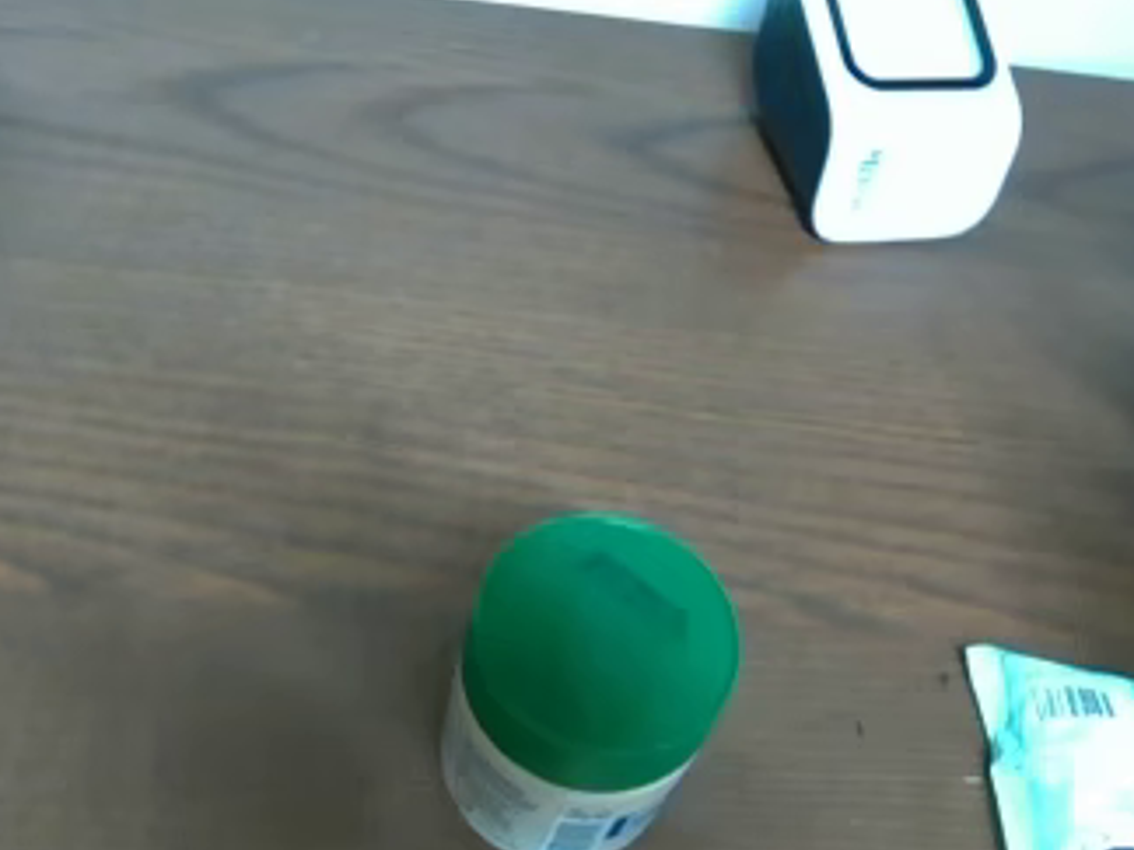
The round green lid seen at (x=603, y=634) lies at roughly 27 centimetres from the camera.
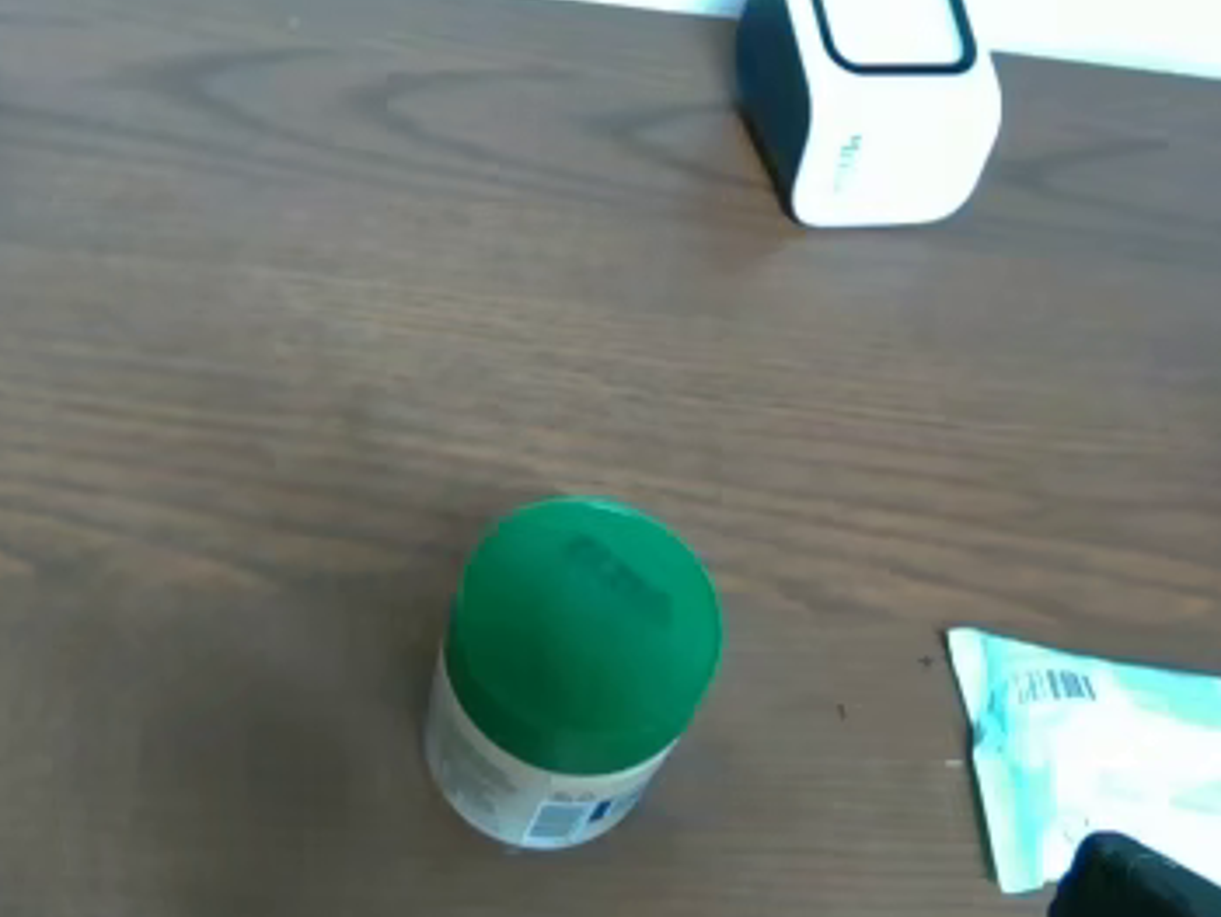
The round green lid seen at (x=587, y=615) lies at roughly 27 centimetres from the camera.
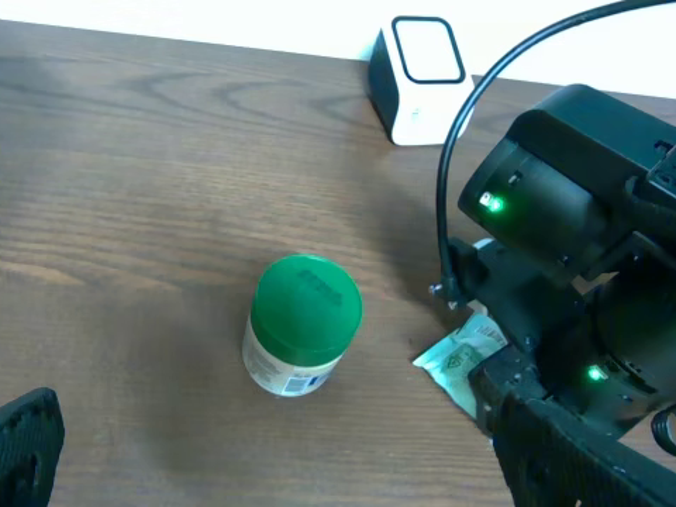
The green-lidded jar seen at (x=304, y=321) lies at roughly 26 centimetres from the camera.
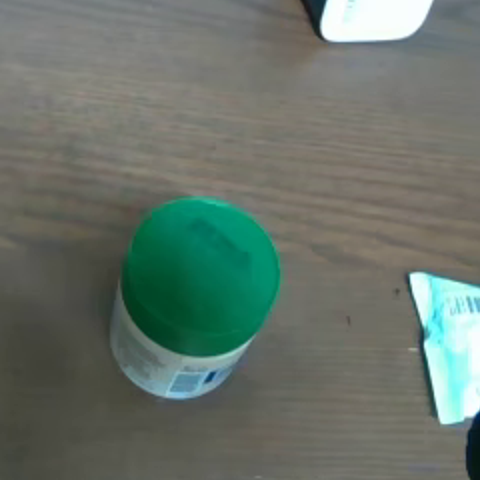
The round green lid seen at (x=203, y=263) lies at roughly 27 centimetres from the camera.
